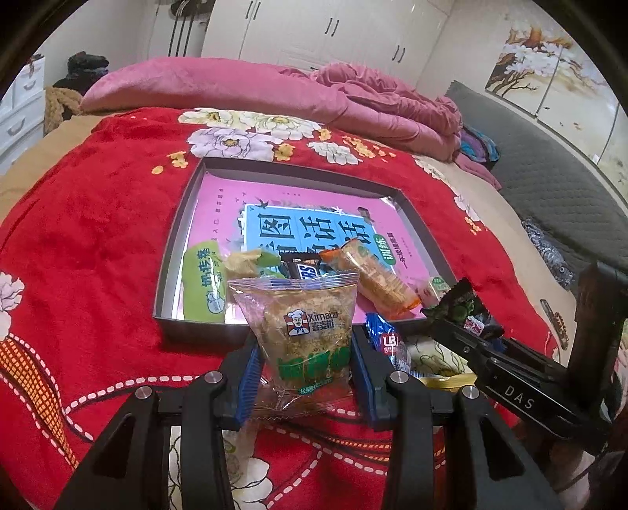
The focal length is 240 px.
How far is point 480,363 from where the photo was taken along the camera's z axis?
0.118 meters

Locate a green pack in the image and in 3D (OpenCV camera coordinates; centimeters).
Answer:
[204,286], at (-8.1, 1.4, 17.5)

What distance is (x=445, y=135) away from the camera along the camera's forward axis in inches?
32.95

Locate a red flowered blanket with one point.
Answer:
(86, 220)

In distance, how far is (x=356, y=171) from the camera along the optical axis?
387 mm

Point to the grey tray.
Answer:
(173, 251)

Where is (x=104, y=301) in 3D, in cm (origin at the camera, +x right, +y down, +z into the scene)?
(-16.9, 2.7, 14.6)

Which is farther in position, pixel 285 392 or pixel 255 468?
pixel 255 468

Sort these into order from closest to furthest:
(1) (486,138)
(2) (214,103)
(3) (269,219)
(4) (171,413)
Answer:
(4) (171,413) < (3) (269,219) < (2) (214,103) < (1) (486,138)

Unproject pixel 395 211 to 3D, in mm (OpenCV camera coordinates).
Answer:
(134, -90, 354)

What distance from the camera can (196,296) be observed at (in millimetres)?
173

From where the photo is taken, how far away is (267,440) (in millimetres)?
130

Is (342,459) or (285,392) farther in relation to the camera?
(342,459)

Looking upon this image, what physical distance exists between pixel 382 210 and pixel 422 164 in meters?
0.335

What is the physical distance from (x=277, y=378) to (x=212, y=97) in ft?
1.990

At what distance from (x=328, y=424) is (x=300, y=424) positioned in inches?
0.83

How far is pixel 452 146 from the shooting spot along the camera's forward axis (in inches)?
36.36

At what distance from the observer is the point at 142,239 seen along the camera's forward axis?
0.196 meters

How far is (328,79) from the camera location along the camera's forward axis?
2.482 feet

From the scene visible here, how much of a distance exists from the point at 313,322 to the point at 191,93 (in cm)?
61.0
